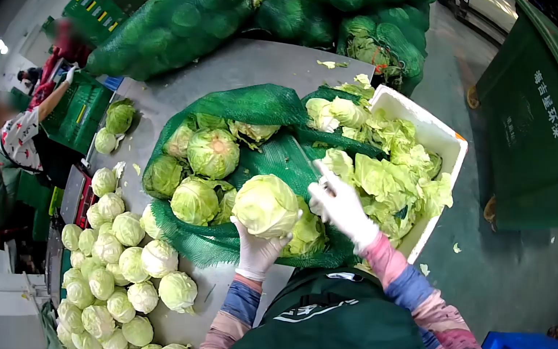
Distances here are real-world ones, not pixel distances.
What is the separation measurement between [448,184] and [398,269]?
20.71 inches

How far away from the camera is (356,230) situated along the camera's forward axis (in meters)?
0.353

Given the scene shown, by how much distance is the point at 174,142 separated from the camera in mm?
634

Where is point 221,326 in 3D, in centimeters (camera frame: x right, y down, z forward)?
(-11.2, 28.4, 34.0)

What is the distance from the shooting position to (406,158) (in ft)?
1.917

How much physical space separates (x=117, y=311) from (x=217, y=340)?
494 mm

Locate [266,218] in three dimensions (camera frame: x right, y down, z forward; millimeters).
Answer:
(-20, 72, 358)

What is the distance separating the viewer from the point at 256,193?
14.46 inches

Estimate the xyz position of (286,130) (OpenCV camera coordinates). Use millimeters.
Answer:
(23, -131, 655)

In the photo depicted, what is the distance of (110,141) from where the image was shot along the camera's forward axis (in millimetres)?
821

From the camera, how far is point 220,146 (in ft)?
1.904

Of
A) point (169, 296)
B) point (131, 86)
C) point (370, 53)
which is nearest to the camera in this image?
point (169, 296)

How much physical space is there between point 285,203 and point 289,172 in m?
0.285

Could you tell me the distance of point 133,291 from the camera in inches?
21.88

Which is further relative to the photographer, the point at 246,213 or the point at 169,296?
the point at 169,296

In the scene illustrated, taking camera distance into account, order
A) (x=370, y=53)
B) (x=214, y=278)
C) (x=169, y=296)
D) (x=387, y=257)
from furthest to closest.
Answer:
(x=370, y=53) > (x=214, y=278) > (x=169, y=296) > (x=387, y=257)

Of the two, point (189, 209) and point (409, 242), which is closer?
point (189, 209)

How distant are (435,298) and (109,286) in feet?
2.951

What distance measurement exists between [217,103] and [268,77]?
257 mm

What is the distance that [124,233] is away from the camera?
0.610m

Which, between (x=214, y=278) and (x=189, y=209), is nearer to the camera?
(x=189, y=209)

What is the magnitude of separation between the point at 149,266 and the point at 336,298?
55.6 cm

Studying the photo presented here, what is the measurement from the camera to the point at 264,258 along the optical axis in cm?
42.2
